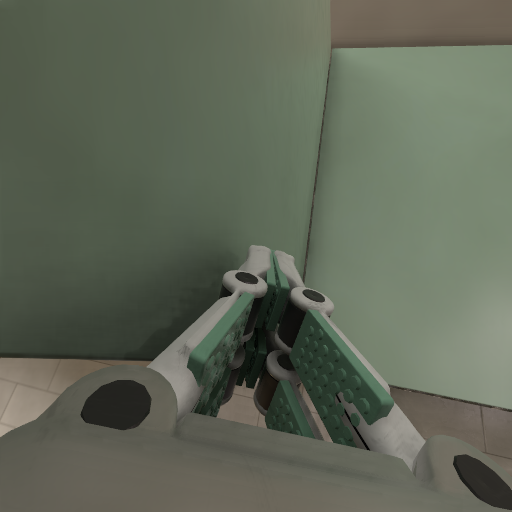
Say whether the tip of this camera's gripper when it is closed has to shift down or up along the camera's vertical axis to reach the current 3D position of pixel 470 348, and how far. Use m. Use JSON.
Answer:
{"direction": "down", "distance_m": 0.103}

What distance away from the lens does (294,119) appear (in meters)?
0.277

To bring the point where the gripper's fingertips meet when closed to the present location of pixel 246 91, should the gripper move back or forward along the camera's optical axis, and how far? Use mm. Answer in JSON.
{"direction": "forward", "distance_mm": 22}

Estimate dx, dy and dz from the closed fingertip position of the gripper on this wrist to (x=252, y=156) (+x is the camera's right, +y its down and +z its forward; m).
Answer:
(-0.004, -0.090, 0.038)

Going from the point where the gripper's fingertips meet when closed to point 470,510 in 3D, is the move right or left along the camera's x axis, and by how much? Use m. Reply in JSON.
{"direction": "right", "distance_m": 0.026}

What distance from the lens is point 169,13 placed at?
0.085 meters

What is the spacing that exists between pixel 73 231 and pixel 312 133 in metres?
0.426

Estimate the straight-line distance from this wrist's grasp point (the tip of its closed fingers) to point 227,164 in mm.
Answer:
75

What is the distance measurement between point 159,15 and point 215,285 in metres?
0.105

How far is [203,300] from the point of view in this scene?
4.61 inches

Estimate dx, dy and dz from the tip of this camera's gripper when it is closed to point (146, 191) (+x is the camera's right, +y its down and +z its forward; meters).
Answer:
(-0.037, -0.045, -0.047)

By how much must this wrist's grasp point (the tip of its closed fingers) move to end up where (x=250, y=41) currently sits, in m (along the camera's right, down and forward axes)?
(-0.005, -0.154, 0.023)

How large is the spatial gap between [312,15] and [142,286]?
447 millimetres

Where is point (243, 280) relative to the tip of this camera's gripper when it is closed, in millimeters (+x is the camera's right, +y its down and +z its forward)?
(-6, -16, -44)

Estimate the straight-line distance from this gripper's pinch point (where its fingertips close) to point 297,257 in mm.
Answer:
230

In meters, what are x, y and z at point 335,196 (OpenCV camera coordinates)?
(0.146, -0.109, 0.456)

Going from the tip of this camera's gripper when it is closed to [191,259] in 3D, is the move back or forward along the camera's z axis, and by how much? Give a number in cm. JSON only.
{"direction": "back", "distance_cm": 2.1}

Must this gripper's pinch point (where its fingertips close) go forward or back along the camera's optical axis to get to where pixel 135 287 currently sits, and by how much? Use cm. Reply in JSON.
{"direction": "back", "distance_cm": 4.9}

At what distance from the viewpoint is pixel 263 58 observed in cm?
17.3

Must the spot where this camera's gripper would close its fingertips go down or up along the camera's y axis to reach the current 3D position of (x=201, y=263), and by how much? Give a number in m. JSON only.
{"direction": "up", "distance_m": 0.021}
